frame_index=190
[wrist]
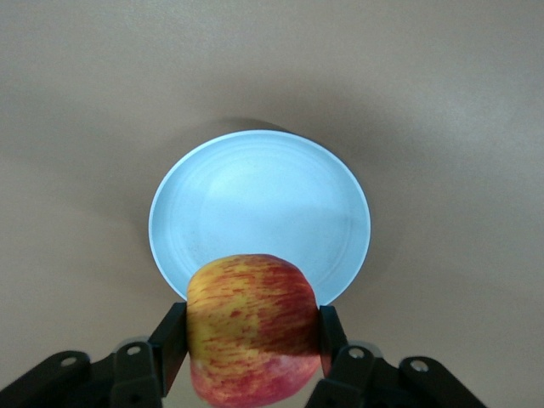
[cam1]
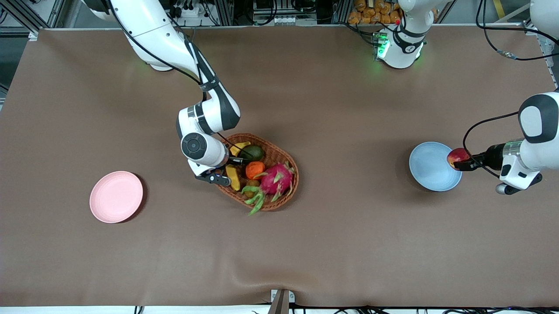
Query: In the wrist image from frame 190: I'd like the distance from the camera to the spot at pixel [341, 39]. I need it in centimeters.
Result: 25.7 cm
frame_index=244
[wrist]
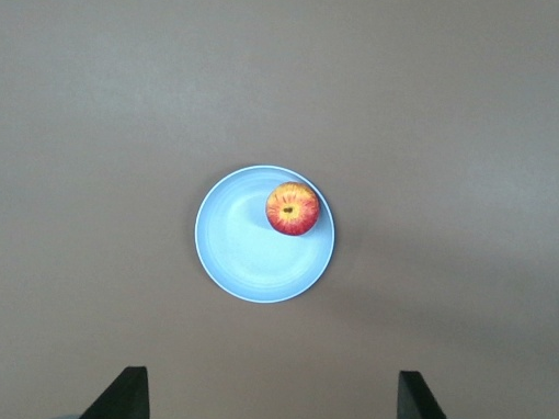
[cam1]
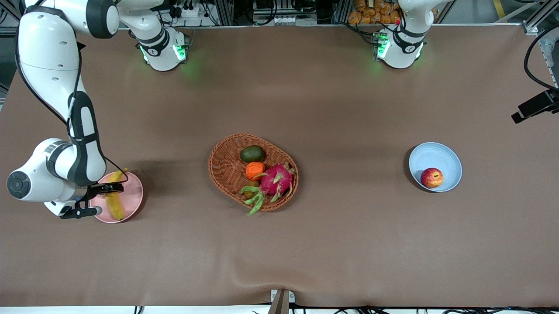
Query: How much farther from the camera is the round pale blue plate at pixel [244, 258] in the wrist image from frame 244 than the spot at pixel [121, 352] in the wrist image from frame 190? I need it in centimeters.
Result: 52.3 cm
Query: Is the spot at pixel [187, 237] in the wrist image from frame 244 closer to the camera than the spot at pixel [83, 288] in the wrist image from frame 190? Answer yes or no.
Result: no
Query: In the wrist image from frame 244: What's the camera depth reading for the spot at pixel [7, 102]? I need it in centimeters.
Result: 62.8 cm
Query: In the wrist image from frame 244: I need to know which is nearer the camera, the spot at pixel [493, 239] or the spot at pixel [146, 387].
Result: the spot at pixel [146, 387]
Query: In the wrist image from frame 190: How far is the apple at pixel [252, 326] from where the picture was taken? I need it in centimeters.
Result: 13.1 cm
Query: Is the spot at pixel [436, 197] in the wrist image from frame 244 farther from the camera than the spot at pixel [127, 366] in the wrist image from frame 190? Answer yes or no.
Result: yes
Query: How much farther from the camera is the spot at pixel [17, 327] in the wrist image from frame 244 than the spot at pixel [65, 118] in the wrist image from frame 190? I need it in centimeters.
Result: 38.9 cm
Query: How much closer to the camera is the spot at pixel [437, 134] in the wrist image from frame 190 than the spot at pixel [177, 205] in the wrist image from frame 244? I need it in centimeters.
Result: 34.4 cm
